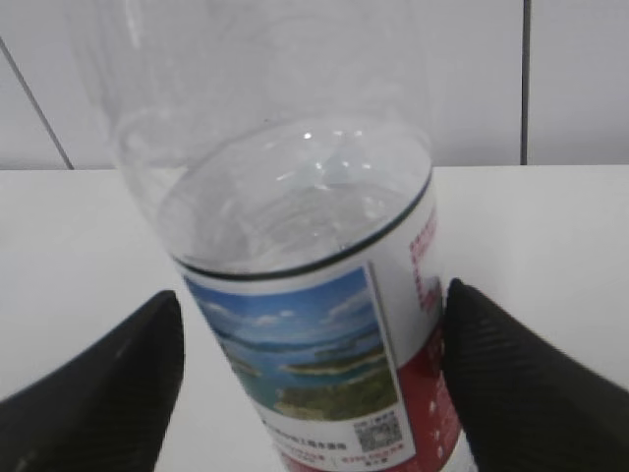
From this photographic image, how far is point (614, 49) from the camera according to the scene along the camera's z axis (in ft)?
0.88

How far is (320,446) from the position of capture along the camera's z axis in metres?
0.12

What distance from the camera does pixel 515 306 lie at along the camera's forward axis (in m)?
0.22

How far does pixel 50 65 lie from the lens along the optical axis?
407 millimetres

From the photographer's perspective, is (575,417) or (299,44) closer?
(575,417)

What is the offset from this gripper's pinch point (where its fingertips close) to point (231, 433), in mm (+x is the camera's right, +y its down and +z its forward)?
(-35, 65, 83)

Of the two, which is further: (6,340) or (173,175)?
(173,175)

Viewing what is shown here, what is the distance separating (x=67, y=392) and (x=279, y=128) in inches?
12.23

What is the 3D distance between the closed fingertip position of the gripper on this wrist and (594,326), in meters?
0.14

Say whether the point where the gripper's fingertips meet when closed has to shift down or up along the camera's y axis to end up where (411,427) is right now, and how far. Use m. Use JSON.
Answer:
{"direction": "down", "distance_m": 0.027}

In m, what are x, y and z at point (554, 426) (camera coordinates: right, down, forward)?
(0.034, 0.030, 0.070)

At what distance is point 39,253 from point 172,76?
16.7 cm

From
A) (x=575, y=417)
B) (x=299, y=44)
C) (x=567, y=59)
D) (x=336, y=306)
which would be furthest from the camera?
(x=299, y=44)

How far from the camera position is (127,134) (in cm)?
43.1

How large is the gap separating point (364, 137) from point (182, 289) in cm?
16.4

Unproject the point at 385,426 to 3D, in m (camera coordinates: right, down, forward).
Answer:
(0.017, 0.050, 0.117)

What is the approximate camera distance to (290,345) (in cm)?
9.7

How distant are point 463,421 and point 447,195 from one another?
0.21 meters

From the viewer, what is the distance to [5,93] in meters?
0.45

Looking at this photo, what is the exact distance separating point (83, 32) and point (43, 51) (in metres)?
0.05

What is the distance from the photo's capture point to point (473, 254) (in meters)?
0.25

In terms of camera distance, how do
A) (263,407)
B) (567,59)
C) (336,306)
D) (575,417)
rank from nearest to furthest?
(575,417), (336,306), (263,407), (567,59)

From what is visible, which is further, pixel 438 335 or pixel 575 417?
pixel 438 335

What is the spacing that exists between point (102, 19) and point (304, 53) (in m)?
0.16

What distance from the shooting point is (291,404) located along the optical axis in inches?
4.32

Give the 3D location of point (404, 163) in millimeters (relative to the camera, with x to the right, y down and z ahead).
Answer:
(63, -39, 343)

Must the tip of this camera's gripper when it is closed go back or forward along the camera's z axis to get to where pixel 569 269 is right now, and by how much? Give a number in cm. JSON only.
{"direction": "forward", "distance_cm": 11.0}
